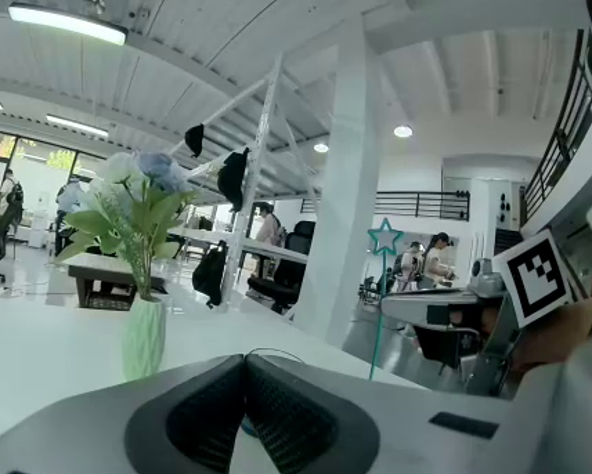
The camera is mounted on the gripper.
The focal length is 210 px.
Question: camera to the spot at pixel [231, 333] distance pls
A rough figure will do.
Answer: The depth is 51 centimeters.

Question: Estimate the distance between the camera and the spot at pixel [253, 154]. A rough figure will do.
Answer: I'd estimate 89 centimeters.

Question: How much greater is the camera distance to the spot at pixel [150, 71] than to the spot at pixel [115, 270]? A rough figure will do.
Answer: 95 centimeters farther.

Question: Say the depth of the spot at pixel [370, 118]. A rough figure will do.
Answer: 122 centimeters or so.

Question: Tell me which of the spot at pixel [192, 346] and the spot at pixel [253, 75] is more distant from the lens.
Answer: My answer is the spot at pixel [253, 75].

